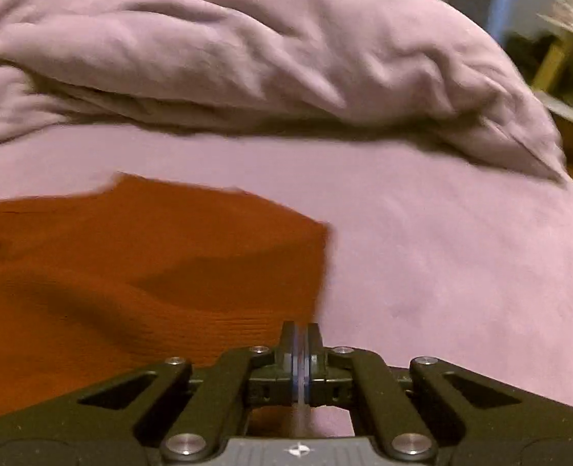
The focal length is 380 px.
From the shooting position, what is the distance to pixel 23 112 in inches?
16.14

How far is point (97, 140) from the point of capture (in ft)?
1.287

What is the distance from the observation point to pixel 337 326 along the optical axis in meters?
0.215

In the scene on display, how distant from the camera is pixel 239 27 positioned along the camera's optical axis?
0.364 meters

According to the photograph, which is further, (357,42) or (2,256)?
(357,42)

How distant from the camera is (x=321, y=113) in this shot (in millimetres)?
394

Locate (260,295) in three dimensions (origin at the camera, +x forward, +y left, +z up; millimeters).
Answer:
(216, 15, -35)

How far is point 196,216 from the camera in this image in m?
0.269

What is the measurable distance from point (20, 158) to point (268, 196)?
12.23 inches

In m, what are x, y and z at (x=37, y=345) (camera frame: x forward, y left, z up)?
(0.179, 0.143, -0.063)

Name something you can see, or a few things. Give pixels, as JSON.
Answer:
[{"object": "garment", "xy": [89, 274]}]

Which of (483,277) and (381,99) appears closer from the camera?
(483,277)

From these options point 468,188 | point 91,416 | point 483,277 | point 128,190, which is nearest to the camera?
point 91,416

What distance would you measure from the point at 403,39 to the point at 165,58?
0.817ft

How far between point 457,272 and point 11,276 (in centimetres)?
30.3

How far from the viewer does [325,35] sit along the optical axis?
1.162 feet

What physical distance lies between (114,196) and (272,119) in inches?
7.74

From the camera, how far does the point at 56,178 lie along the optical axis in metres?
0.334
